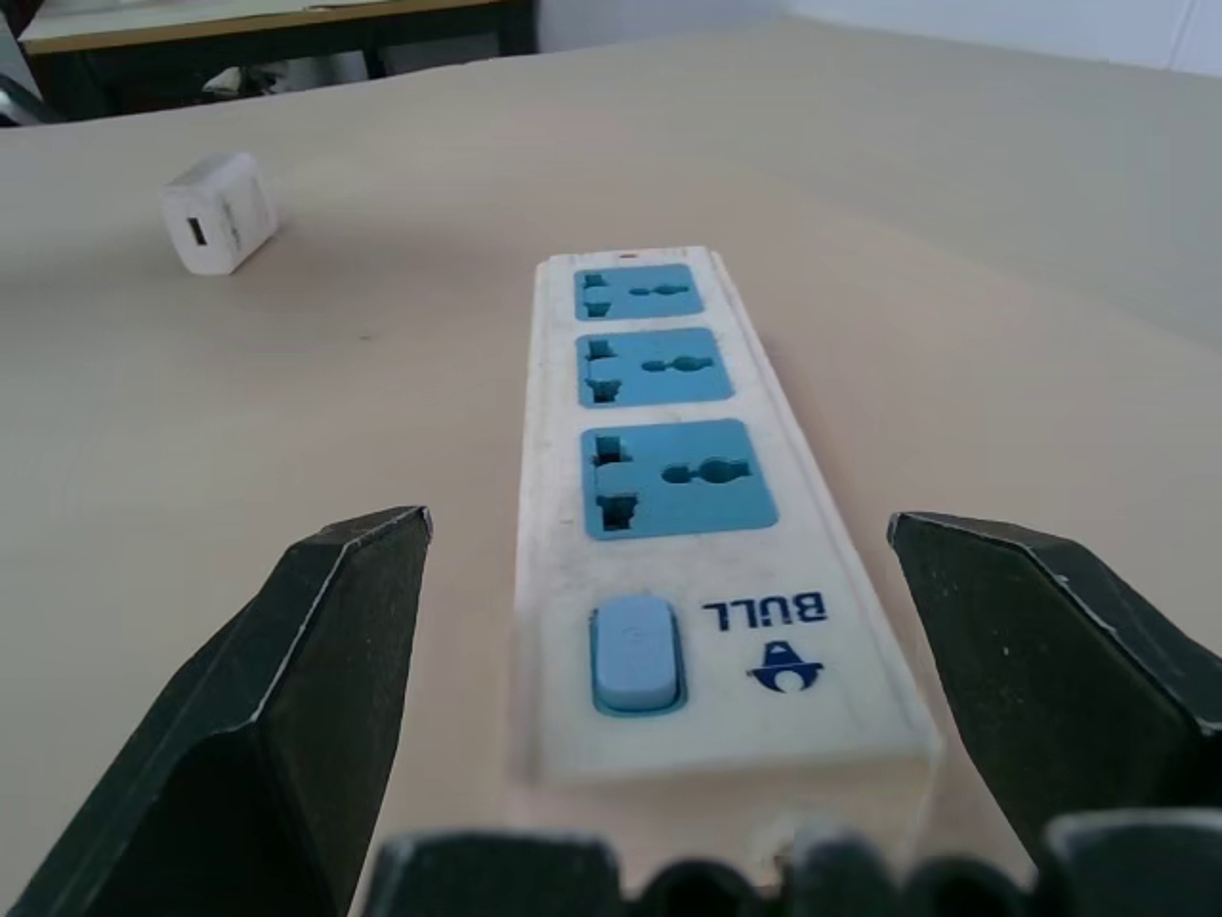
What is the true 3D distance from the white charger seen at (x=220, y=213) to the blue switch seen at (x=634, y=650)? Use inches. About 11.2 in, straight-line.
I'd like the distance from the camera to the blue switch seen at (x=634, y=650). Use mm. I'd say 104 mm.
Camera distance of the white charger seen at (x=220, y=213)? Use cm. That's 30.4 cm.
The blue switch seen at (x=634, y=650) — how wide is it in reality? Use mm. About 12 mm.
